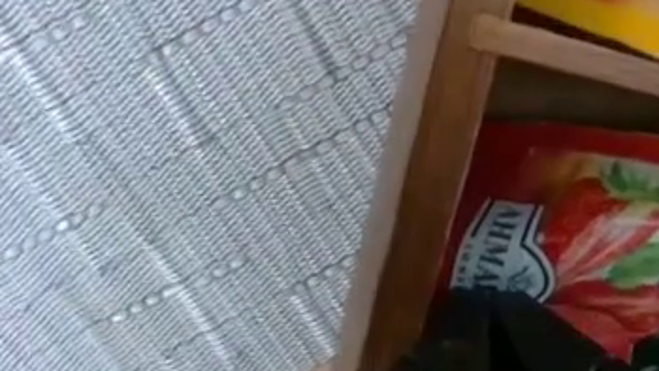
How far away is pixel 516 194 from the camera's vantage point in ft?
0.33

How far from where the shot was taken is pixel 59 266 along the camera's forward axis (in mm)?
135

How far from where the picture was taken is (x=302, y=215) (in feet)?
0.42

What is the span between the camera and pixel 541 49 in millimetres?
86

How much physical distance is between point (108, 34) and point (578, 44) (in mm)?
85

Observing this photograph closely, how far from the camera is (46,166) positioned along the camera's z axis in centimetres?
12.9

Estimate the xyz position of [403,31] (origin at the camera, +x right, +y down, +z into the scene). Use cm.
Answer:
(1.4, -2.9, 11.5)

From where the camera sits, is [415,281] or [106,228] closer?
[415,281]

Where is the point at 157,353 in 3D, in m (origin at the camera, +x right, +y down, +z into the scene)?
(-0.037, 0.036, 0.138)

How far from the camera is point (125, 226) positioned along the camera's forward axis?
13.1 centimetres

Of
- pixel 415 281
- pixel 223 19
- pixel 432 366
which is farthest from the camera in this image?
pixel 223 19

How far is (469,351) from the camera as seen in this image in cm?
7.4

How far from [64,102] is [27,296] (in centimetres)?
4.3

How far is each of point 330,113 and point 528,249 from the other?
4.6 centimetres

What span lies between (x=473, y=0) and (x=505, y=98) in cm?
2.2

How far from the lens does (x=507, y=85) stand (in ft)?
0.34

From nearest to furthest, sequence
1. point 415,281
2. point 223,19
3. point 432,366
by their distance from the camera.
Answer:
point 432,366, point 415,281, point 223,19

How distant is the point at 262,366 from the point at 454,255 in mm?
57

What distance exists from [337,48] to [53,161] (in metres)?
0.06

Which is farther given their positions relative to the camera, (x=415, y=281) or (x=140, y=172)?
(x=140, y=172)

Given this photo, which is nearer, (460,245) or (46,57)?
(460,245)

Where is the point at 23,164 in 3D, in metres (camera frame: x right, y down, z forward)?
(-0.059, -0.004, 0.130)

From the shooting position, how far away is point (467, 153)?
3.62 inches
